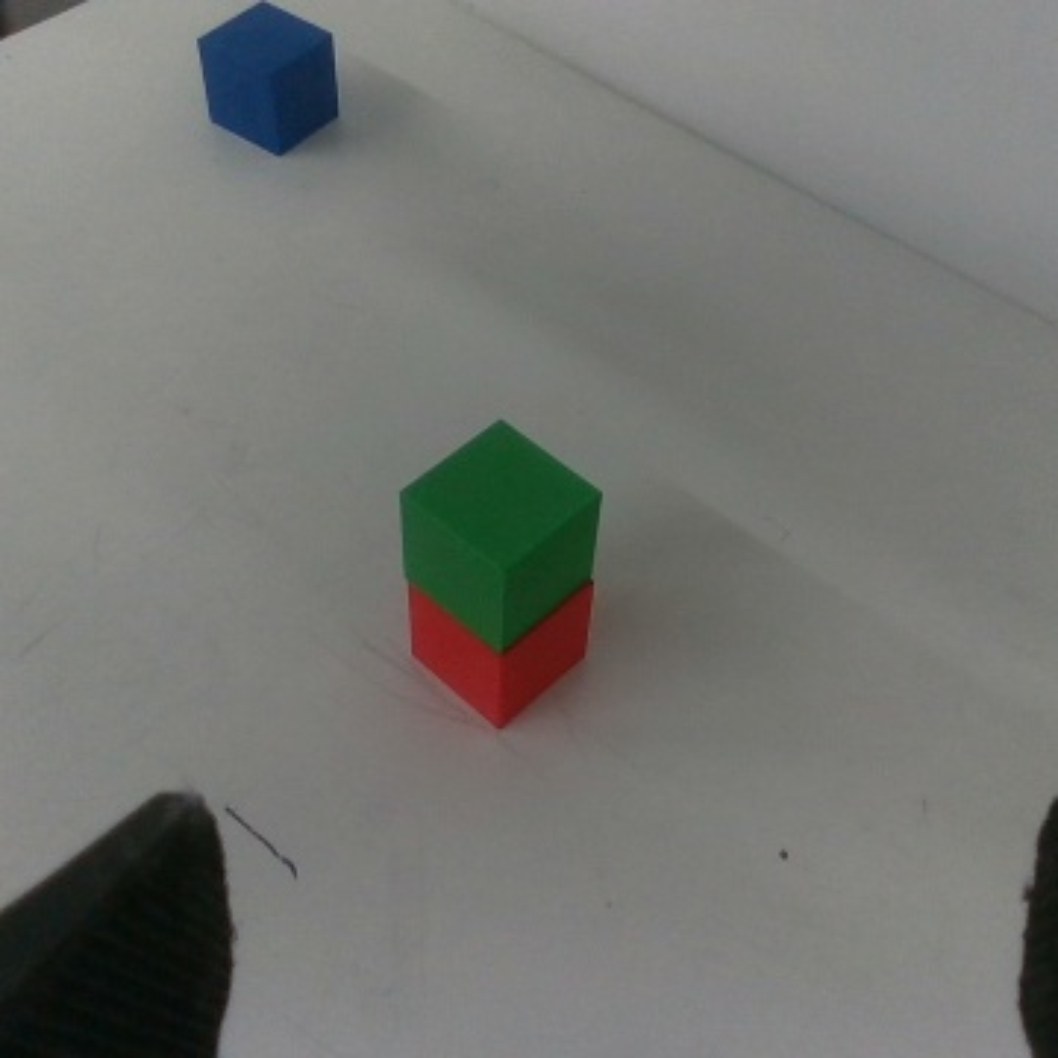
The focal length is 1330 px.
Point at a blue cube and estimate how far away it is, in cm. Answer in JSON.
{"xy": [265, 74], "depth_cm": 67.9}
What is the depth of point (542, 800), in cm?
49.9
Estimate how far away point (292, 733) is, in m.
0.51
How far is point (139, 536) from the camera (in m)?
0.56
